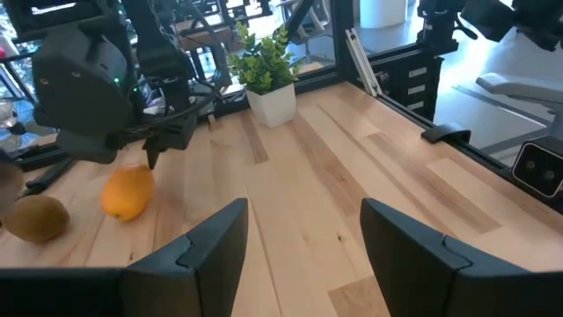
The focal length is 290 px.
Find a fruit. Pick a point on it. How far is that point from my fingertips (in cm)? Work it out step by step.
Where the fingertips would meet: pixel (309, 211), depth: about 11.0 cm
Fruit: pixel (127, 193), depth: about 35.2 cm
Forward = object depth - fingertip depth = 35.2 - 11.0 = 24.2 cm
Right of the fingertips: about -20.3 cm
Down from the fingertips: about 2.1 cm
Distance = sqrt(forward^2 + right^2 + down^2) = sqrt(24.2^2 + (-20.3)^2 + 2.1^2) = 31.7 cm
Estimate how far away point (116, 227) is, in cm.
36.4
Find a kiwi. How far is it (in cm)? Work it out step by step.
Position in the image: (36, 221)
Edges: (17, 200), (55, 236)
Apparent span = sqrt((55 - 17)^2 + (236 - 200)^2) = 52 px
Actual span: about 6.4 cm
Depth = focal length * actual span / apparent span = 290 * 6.4 / 52 = 35.7 cm
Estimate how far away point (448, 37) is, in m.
0.635
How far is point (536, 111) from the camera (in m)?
1.796
